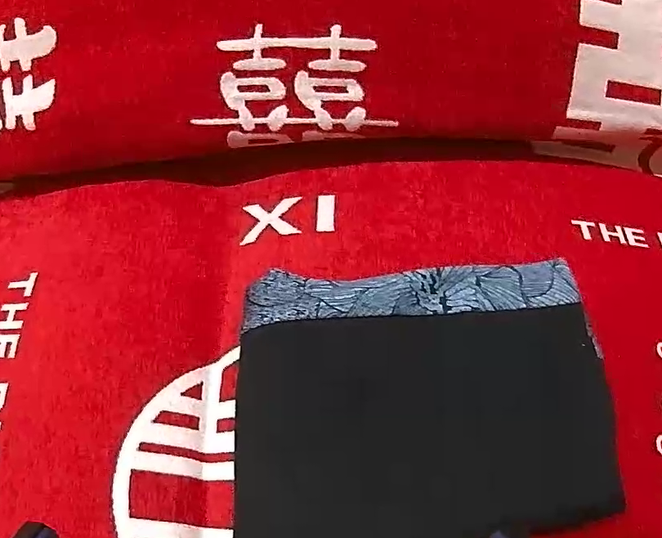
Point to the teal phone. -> No teal phone in view
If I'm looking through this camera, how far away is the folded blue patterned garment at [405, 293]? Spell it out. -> Fourteen inches
